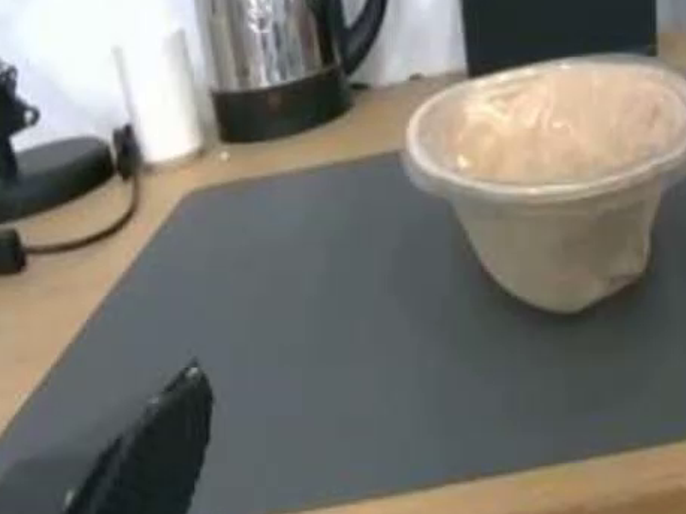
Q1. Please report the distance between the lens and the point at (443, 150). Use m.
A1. 0.413 m.

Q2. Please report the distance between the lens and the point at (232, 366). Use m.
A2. 0.371 m.

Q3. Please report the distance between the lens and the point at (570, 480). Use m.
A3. 0.241 m.

